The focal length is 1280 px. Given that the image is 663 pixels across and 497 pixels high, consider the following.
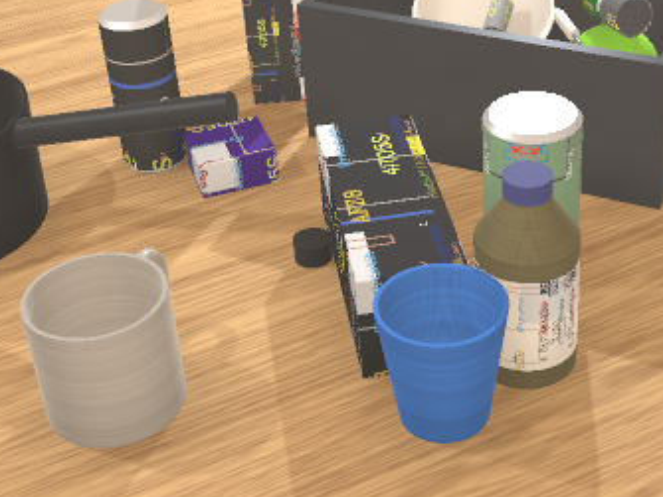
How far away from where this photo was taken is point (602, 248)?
0.913m

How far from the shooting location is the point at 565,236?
0.750m

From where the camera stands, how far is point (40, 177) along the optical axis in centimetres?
99.1

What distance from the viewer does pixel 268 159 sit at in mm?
1005

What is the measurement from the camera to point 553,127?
32.19 inches

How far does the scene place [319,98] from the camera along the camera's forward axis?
1047 millimetres

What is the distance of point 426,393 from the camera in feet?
2.418

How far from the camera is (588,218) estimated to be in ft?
3.100
